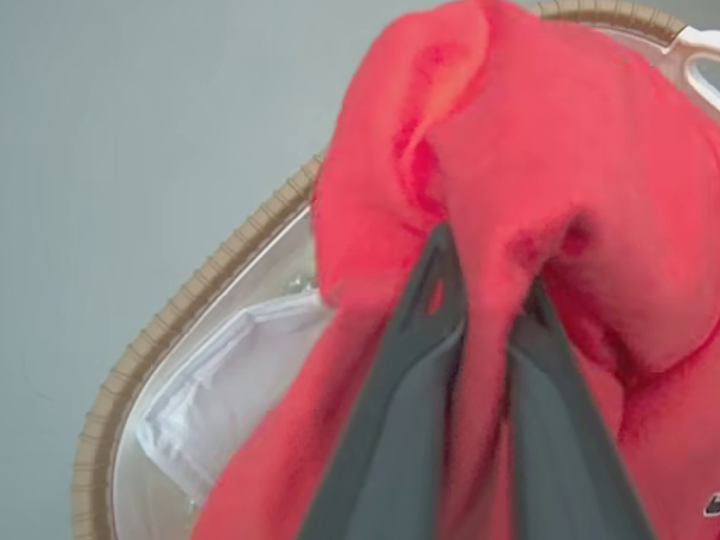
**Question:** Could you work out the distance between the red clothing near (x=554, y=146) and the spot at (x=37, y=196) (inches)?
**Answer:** 15.6

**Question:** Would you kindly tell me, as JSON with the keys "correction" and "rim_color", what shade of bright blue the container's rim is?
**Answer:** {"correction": "The rim is not bright blue.", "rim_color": "tan"}

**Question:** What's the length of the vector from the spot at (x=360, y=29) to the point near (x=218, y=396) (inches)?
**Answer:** 10.4

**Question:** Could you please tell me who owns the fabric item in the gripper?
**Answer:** The photo can't show that.

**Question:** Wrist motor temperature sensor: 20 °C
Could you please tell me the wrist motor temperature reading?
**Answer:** 20 °C

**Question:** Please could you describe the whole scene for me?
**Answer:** A dark gray two-fingered gripper is holding a bunched-up piece of red fabric over a container with a ribbed tan rim. A white, flat item lies inside the container, which rests on a plain gray-green surface.

